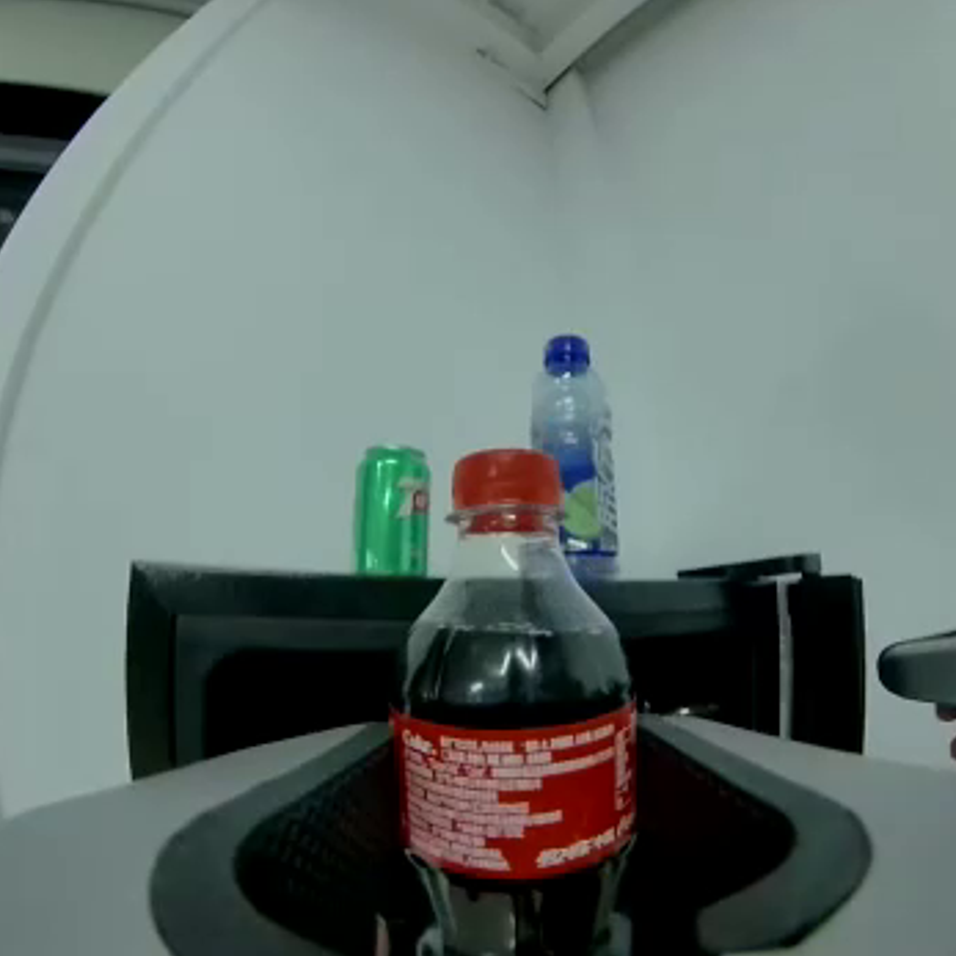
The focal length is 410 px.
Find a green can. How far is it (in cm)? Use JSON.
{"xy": [392, 516], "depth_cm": 31.9}
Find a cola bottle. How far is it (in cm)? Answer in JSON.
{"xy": [513, 706], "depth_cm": 8.3}
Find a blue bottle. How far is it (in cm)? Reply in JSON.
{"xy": [568, 414], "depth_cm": 30.9}
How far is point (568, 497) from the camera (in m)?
0.290
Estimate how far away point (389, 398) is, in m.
0.624
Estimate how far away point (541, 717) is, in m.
0.082
